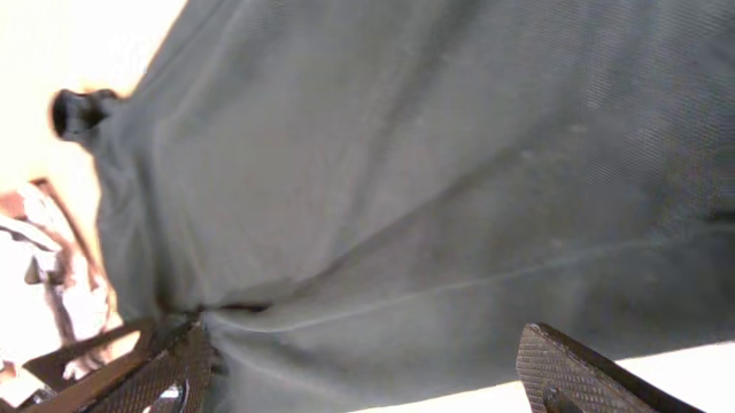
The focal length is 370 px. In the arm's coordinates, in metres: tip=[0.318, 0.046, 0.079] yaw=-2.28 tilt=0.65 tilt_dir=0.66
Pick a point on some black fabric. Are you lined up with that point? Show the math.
Black fabric: pixel (411, 176)
Where the gripper would land if it went straight down: (486, 236)
Offset right in the picture ~ -0.038 m
Offset up in the picture ~ 0.021 m
Picture right, in the arm's axes = (cos(yaw), sin(yaw)) = (cos(-2.28), sin(-2.28)) = (-0.651, -0.759)
Picture up, in the arm's axes = (-sin(yaw), cos(yaw)) = (0.759, -0.651)
Move = offset right * picture right + offset up * picture up = -0.038 * (-0.651, -0.759) + 0.021 * (0.759, -0.651) = (0.041, 0.015) m
Target = tip + move = (0.318, 0.046) + (0.041, 0.015) = (0.359, 0.061) m
Length of the move = sqrt(0.041**2 + 0.015**2) = 0.044 m
Lined up (within 0.02 m)? 0.044 >= 0.02, so no
